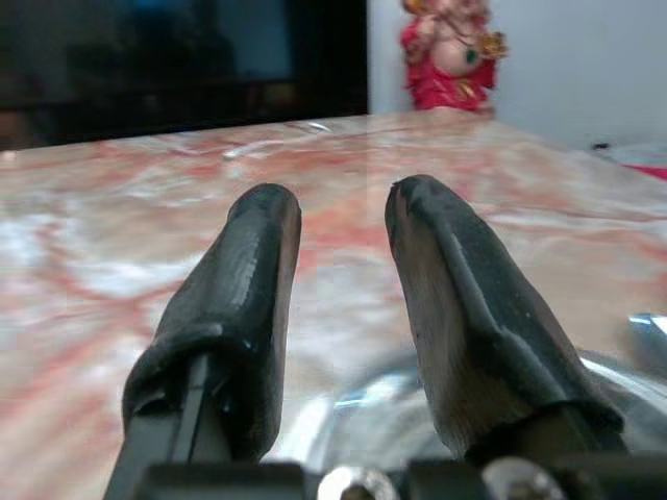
Q1. How far back from the lens is the point at (600, 374)?
(a) 9.8 cm
(b) 20.8 cm
(c) 43.8 cm
A1. b

Q2. How far back from the lens is the point at (365, 220)?
(a) 87.2 cm
(b) 189.1 cm
(c) 409.9 cm
(d) 40.2 cm
A2. d

Q3. How far back from the lens is the point at (208, 255)?
(a) 7.0 cm
(b) 4.7 cm
(c) 3.2 cm
A3. a

Q4. How far back from the lens is the point at (620, 201)?
(a) 88.2 cm
(b) 18.6 cm
(c) 8.6 cm
(d) 40.5 cm
A4. d

Q5. How far back from the lens is the point at (510, 265)?
(a) 11.9 cm
(b) 6.6 cm
(c) 21.3 cm
(d) 38.2 cm
A5. b

